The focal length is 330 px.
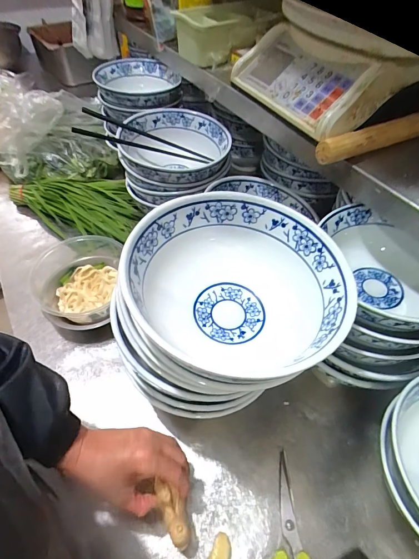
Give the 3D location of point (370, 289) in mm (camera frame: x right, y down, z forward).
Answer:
(213, 14, 432)

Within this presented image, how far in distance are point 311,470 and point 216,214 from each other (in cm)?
36.0

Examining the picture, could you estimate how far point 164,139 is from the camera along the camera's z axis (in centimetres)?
64.5

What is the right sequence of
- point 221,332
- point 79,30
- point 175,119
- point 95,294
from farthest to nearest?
point 79,30 > point 175,119 > point 95,294 > point 221,332

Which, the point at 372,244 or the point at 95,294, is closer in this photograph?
the point at 372,244

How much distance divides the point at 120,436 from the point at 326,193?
544mm

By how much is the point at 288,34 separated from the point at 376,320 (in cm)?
38.4

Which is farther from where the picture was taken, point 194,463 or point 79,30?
point 79,30

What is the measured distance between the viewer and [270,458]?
1.456ft

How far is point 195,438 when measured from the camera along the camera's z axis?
0.454 metres

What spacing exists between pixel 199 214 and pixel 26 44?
2195 millimetres

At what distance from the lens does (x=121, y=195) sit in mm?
748

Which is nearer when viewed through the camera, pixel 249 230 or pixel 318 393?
pixel 249 230

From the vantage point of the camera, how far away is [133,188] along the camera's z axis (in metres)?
0.631

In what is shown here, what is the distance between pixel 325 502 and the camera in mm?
413

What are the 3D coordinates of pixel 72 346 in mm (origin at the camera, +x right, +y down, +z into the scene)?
(-229, 112, 546)

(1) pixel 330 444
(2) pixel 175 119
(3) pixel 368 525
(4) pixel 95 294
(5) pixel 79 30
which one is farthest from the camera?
(5) pixel 79 30

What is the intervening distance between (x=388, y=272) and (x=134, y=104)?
22.82 inches

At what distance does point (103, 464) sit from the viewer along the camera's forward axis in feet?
1.073

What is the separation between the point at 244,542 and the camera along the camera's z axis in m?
0.387

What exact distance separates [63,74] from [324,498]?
1.864 meters

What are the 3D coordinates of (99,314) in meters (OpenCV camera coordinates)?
(-0.186, 0.060, 0.552)

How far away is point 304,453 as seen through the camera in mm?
450
